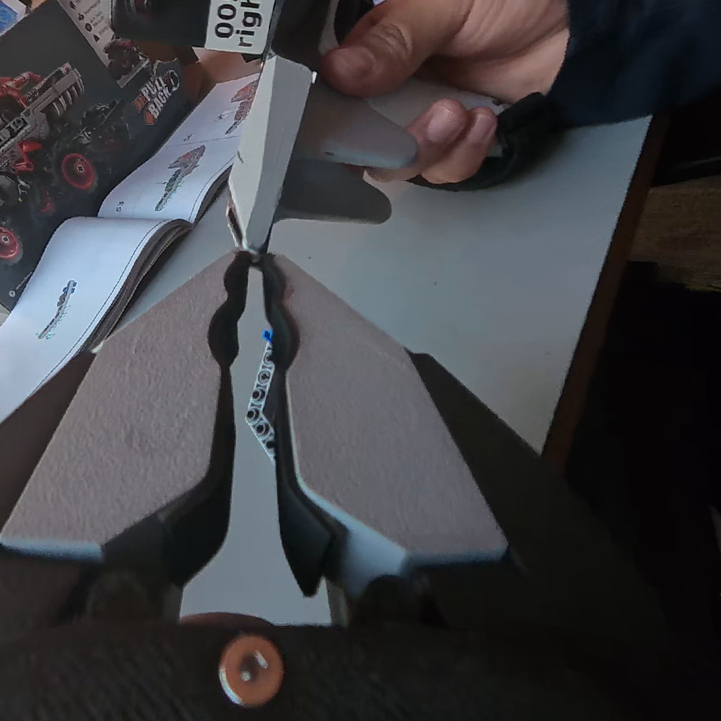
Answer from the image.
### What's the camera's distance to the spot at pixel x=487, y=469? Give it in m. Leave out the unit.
0.081

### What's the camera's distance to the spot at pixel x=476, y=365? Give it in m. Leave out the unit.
0.199

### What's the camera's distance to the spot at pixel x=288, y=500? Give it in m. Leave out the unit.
0.076

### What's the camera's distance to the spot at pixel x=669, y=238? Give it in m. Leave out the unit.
1.128

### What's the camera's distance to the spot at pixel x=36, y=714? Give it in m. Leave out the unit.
0.046

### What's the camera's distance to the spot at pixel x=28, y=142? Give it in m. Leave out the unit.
0.335

